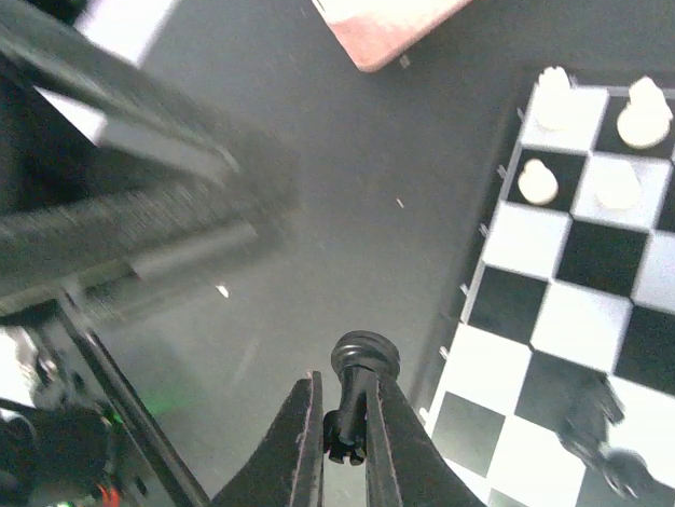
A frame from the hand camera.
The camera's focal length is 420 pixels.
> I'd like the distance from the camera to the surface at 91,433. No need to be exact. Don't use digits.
twenty-nine centimetres
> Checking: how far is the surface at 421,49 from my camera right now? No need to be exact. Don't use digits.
twenty-seven centimetres
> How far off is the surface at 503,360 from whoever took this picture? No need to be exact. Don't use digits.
twenty centimetres
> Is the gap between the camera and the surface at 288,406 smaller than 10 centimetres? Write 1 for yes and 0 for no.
1
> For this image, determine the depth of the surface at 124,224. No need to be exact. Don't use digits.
eight centimetres
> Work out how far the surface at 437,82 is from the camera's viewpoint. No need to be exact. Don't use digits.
twenty-six centimetres
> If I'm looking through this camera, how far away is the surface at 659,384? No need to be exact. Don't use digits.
seventeen centimetres
